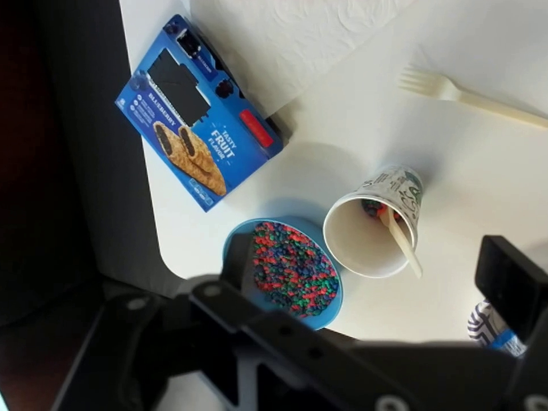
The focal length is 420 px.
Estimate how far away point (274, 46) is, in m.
0.483
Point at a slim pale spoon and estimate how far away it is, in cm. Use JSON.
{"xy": [403, 244], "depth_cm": 39.1}
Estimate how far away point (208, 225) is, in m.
0.661
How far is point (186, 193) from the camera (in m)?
0.653
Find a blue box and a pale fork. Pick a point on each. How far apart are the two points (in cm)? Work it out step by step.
Blue box: at (254, 162), depth ≈ 52.0 cm
Pale fork: at (487, 105), depth ≈ 41.1 cm
Offset across the image ≈ 24.1 cm
Depth offset = 52.0 − 41.1 = 10.9 cm
Total distance = √(offset across the image² + depth offset²) = √(24.1² + 10.9²) = 26.5 cm
